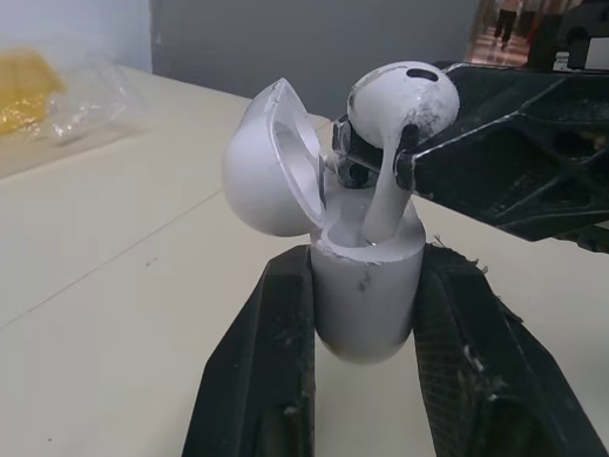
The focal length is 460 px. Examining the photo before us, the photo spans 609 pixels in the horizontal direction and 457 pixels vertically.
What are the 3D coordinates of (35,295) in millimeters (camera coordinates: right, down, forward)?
(-151, 38, 265)

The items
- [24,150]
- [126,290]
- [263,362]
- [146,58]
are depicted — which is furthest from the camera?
[146,58]

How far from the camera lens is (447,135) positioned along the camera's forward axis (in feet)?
0.21

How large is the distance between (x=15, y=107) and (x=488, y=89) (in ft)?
1.59

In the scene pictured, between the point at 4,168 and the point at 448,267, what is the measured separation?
42.3 cm

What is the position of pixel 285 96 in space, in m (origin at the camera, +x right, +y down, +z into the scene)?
(-0.003, -0.024, 0.085)

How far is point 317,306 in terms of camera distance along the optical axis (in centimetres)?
8.4

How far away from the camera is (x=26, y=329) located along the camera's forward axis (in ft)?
0.79

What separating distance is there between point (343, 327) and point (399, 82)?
0.04 m

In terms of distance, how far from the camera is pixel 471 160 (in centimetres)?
6.5

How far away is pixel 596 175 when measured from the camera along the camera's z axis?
0.07 m

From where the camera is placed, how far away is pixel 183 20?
2.675 feet

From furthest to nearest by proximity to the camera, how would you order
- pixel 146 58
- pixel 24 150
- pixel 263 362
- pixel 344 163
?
pixel 146 58 → pixel 24 150 → pixel 344 163 → pixel 263 362

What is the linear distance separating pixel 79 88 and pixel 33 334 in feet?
1.18

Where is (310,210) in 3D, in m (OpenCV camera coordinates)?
(0.001, -0.003, 0.075)

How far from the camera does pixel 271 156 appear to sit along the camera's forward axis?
0.07 m

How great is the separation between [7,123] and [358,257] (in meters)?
0.47

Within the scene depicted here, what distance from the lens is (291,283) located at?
76mm

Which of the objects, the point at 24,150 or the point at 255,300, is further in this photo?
the point at 24,150

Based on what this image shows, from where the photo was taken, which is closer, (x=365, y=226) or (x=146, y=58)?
(x=365, y=226)

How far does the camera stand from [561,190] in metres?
0.07
